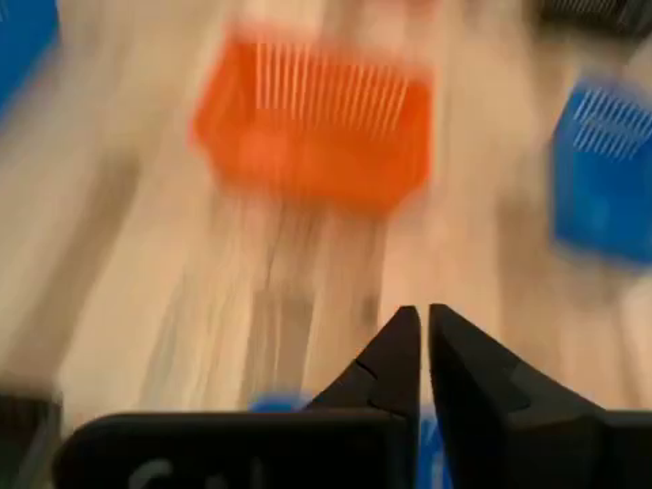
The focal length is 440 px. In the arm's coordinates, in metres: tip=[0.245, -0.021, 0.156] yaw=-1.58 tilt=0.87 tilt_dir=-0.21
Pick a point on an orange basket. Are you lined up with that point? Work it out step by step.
Orange basket: at (313, 124)
Spot straight below the gripper: (333, 422)
Error right in the image ≈ -0.029 m
Error up in the image ≈ 0.225 m
Image right, in the arm's axes = (cos(yaw), sin(yaw)) = (cos(-1.58), sin(-1.58)) = (-0.009, -1.000)
Image up, in the arm's axes = (-sin(yaw), cos(yaw)) = (1.000, -0.009)
Move = error right * image right + error up * image up = -0.029 * (-0.009, -1.000) + 0.225 * (1.000, -0.009) = (0.225, 0.027) m
New position = tip + move = (0.245, -0.021) + (0.225, 0.027) = (0.470, 0.006) m
Distance to move = sqrt(0.225^2 + 0.027^2) = 0.227 m
Lined up (within 0.02 m)? 0.227 >= 0.02, so no
